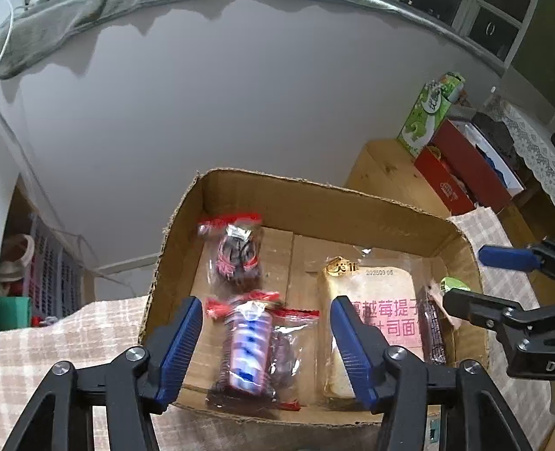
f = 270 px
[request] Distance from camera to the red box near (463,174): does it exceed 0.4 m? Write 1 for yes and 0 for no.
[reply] 1
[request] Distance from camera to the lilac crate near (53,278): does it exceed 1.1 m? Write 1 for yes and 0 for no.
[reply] 0
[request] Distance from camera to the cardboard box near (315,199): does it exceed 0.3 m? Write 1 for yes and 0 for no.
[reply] 0
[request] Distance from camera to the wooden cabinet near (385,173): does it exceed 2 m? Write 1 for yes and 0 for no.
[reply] 0
